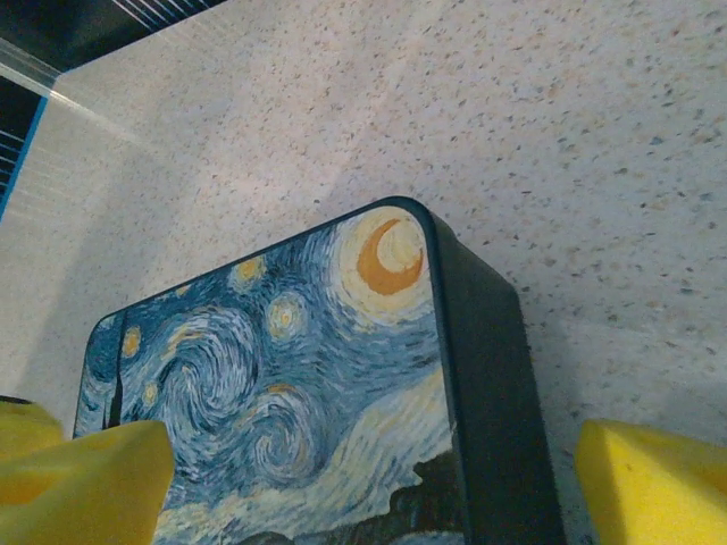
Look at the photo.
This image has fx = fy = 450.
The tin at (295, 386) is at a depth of 120 millimetres.
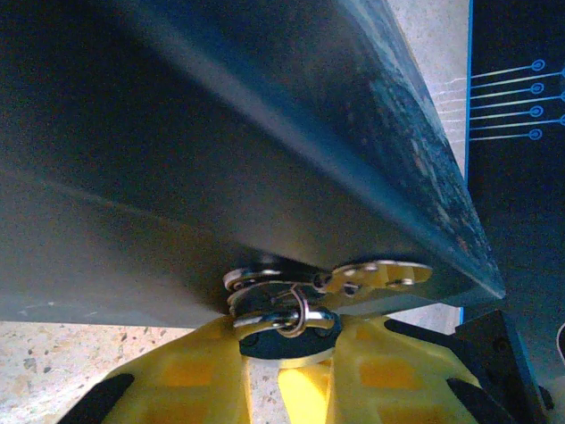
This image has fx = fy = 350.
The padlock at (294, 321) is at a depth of 76 millimetres.
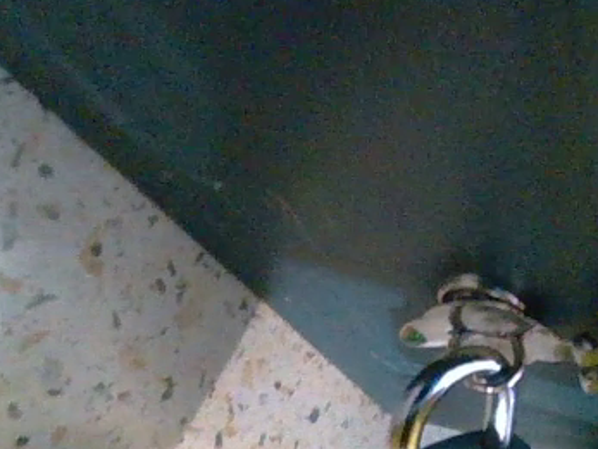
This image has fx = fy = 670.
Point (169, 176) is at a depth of 85 millimetres.
